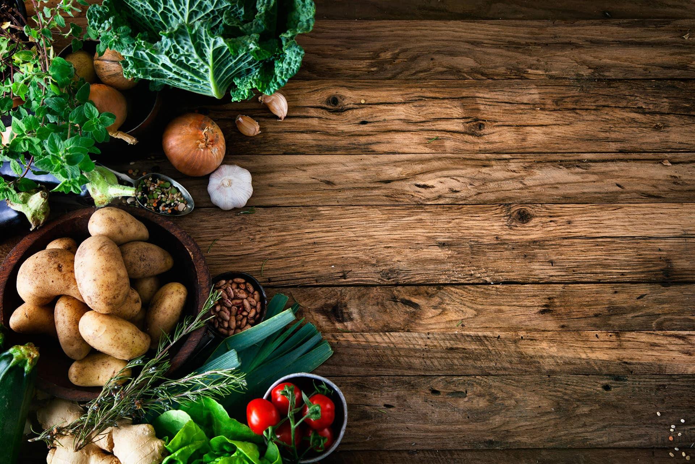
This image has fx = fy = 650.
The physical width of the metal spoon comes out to 0.050m.
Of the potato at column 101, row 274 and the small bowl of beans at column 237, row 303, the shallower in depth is the potato.
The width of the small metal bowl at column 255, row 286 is 0.086m.
